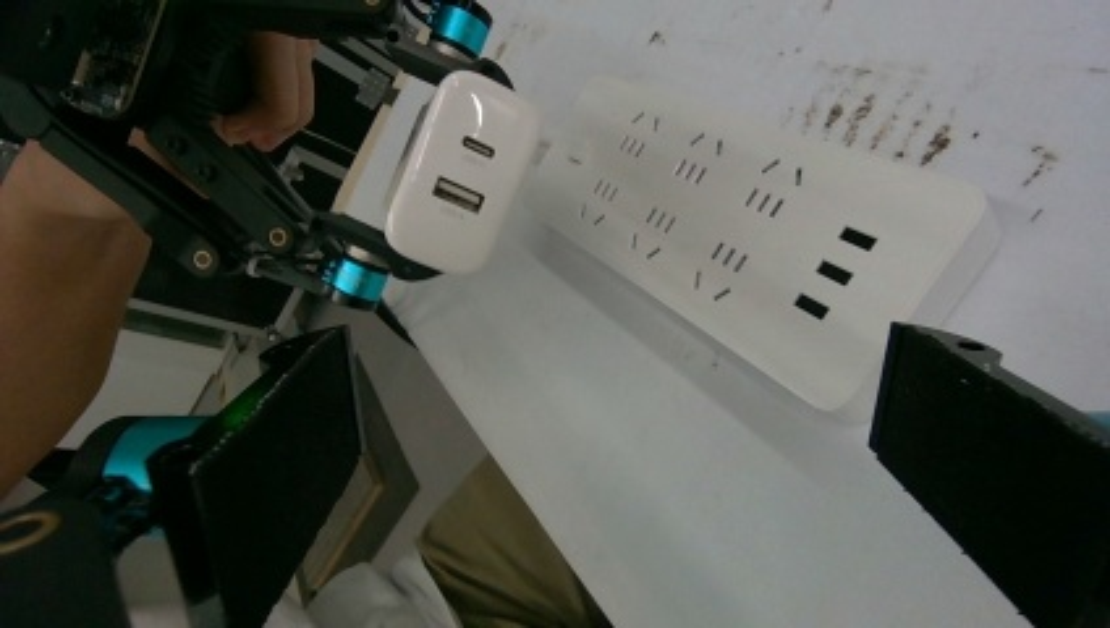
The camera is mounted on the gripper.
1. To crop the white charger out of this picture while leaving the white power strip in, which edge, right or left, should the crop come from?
left
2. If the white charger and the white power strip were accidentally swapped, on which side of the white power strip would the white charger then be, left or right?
right
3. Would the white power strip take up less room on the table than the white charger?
no
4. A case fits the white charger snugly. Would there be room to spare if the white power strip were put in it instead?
no
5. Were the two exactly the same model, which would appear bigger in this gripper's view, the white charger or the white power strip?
the white charger
